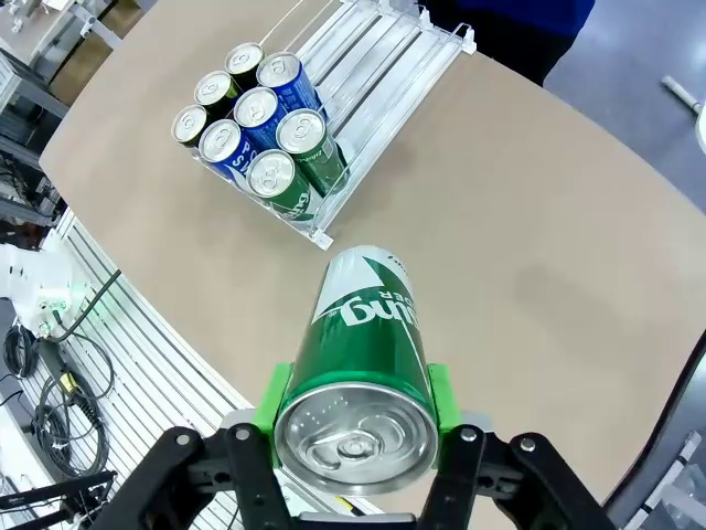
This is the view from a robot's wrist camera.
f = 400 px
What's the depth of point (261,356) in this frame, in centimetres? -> Depth: 50.5 cm.
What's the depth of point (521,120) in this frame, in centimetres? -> Depth: 48.1 cm.
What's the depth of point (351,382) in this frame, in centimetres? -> Depth: 10.0 cm.
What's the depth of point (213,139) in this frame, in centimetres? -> Depth: 40.2 cm.
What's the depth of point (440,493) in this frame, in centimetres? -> Depth: 8.1 cm.
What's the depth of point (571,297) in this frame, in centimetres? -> Depth: 44.1 cm.
